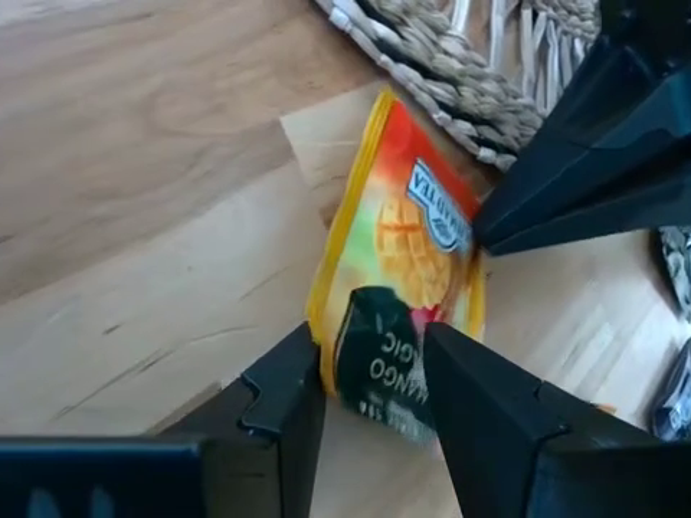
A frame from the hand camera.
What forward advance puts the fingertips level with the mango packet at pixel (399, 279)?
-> 5 millimeters.
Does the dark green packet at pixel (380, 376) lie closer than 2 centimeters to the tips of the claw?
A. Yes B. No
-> A
